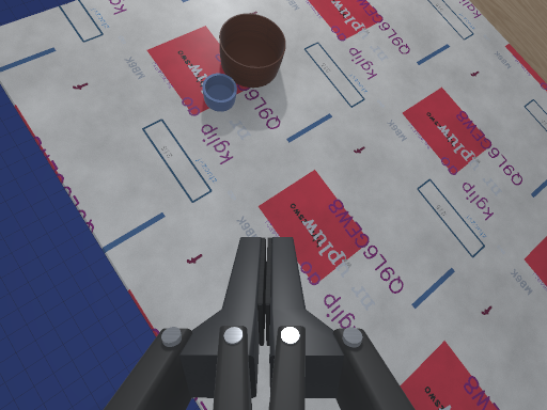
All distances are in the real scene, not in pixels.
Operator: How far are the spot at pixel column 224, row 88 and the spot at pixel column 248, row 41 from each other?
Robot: Approximately 77 mm.
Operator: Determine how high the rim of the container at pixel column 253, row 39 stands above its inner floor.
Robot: Approximately 33 mm.
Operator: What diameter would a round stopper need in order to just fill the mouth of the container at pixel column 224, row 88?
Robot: Approximately 32 mm.
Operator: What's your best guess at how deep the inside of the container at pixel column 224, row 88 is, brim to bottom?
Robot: Approximately 15 mm.
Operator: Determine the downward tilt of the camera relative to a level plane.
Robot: Approximately 71 degrees.
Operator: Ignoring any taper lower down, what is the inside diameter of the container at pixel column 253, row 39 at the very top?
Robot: Approximately 72 mm.
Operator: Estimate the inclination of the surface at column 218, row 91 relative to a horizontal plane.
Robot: Approximately 1 degree.
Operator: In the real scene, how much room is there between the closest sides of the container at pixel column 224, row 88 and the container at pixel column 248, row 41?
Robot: Approximately 8 mm.
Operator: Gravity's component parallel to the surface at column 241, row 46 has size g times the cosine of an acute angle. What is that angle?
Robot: Approximately 90 degrees.
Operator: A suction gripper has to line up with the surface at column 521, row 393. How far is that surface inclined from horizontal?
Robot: Approximately 0 degrees.
